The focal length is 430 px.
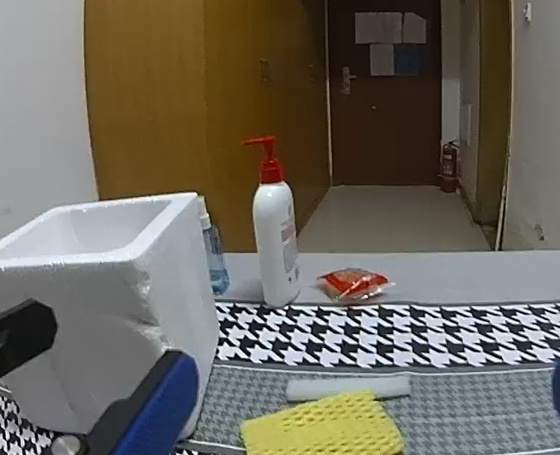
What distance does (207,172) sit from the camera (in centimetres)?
161.9

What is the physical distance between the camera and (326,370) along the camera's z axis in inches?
15.34

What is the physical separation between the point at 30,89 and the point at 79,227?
4.156 feet

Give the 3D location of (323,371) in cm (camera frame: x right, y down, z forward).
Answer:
(3.7, 13.6, 38.8)

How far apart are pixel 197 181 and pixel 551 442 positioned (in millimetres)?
1529

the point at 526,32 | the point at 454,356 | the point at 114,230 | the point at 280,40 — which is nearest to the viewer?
the point at 454,356

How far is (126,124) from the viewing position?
5.401 ft

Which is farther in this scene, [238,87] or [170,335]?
[238,87]

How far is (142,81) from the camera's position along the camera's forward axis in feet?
5.14

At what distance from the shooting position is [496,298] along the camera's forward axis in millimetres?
464

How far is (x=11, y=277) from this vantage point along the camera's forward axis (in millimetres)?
273

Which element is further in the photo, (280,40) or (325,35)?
(325,35)

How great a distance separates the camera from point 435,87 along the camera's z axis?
139.99 inches

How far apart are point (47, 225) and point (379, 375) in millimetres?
357

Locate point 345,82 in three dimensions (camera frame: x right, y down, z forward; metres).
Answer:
(0.563, -1.337, 3.772)

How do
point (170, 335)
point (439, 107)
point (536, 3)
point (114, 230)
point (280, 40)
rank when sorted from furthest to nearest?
point (439, 107)
point (280, 40)
point (536, 3)
point (114, 230)
point (170, 335)

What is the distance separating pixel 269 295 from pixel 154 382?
0.42 meters

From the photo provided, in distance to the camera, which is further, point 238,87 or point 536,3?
point 238,87

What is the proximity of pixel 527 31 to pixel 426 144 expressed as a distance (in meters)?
2.29

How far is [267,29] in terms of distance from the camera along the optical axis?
210.7cm

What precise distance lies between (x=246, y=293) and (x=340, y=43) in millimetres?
3616

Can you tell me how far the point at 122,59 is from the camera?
155.9cm

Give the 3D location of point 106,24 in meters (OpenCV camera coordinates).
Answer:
(-0.757, -0.816, 1.529)
